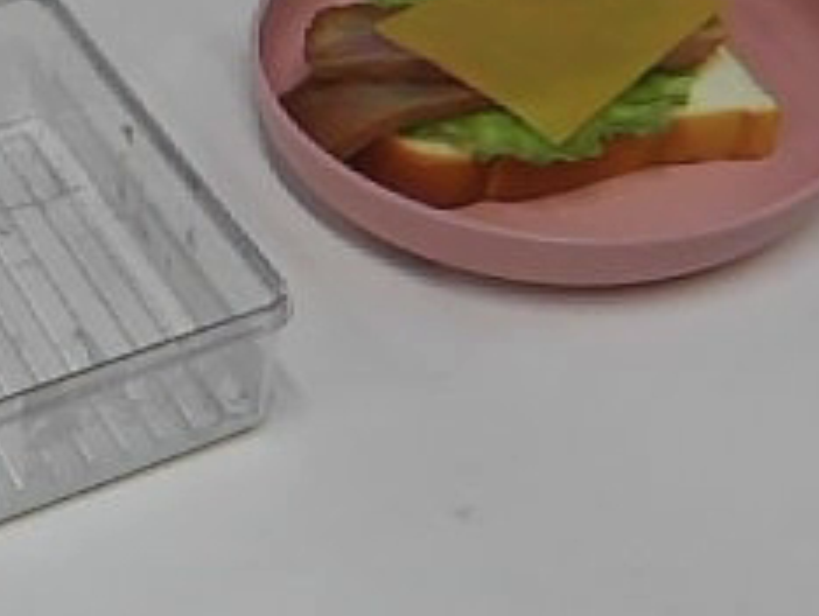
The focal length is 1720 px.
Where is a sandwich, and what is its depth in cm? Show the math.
Location: (537, 68)
Opposite edges: (290, 112), (727, 31)
Size in the image = √((727 − 290)² + (112 − 31)²) = 444 px
True size ≈ 14.7 cm
Distance from the camera = focal length × true size ÷ size in the image = 1720 × 14.7 ÷ 444 = 56.9 cm
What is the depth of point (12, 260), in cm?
56.1
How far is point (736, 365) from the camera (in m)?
0.52
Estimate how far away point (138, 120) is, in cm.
53.2
